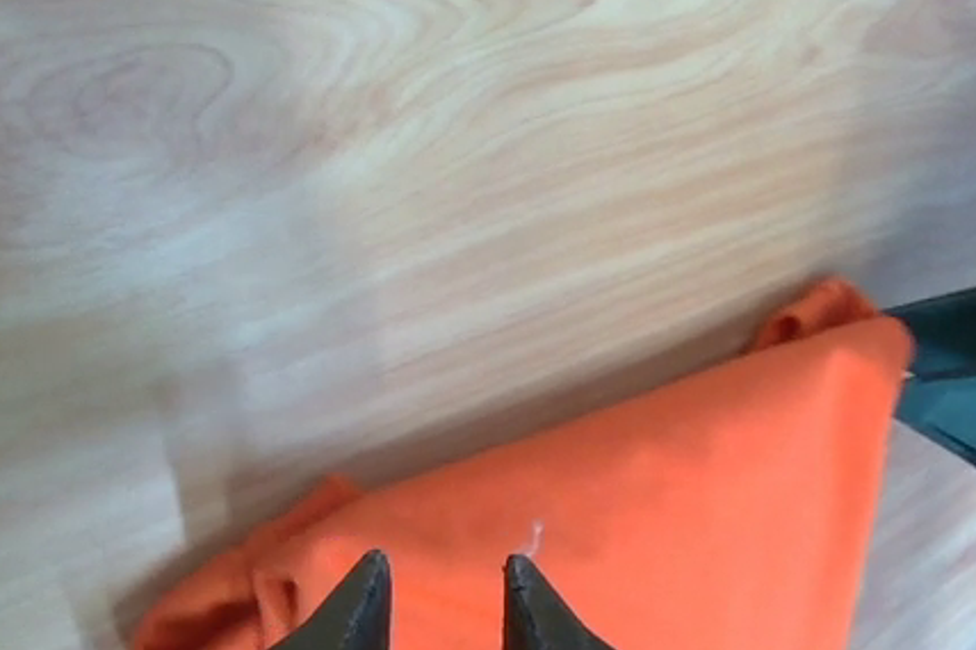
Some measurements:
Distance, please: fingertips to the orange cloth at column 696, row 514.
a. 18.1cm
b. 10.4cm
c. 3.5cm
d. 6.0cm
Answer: b
